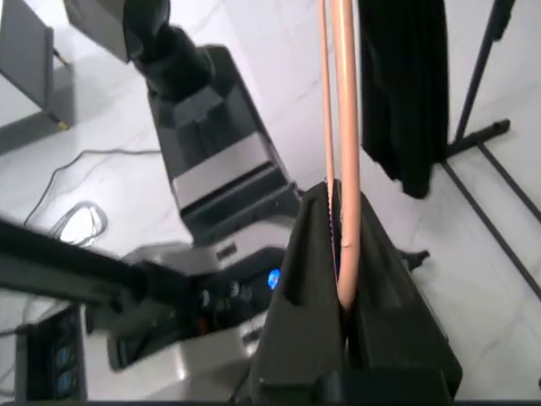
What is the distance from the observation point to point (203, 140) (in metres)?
0.511

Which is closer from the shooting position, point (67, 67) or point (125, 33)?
point (125, 33)

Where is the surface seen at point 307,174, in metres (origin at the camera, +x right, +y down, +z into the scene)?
(0.135, -0.104, 1.328)

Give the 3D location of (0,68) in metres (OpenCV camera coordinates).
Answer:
(-0.981, -0.491, 1.399)

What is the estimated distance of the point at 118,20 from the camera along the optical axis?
0.402 metres

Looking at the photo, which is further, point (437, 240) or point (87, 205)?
point (87, 205)

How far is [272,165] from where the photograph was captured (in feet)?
1.488

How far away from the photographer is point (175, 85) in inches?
20.14

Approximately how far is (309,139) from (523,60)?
872mm

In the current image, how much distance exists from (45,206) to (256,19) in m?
1.286

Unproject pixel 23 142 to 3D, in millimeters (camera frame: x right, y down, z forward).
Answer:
(-1179, -288, 1827)

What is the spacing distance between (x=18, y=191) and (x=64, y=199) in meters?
0.280

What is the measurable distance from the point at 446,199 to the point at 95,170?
1.392 metres

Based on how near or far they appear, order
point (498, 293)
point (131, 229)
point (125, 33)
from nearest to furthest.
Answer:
point (125, 33), point (498, 293), point (131, 229)

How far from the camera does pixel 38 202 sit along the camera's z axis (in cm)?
161.8

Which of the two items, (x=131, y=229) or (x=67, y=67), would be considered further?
(x=67, y=67)

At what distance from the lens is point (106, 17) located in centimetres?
41.0

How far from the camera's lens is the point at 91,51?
6.538 ft

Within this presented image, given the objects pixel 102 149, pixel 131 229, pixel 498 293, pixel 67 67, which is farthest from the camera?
pixel 67 67

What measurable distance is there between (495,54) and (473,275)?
2.956ft

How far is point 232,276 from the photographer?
0.426 m

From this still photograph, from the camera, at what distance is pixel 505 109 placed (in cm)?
123.5

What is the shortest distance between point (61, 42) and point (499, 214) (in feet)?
7.702
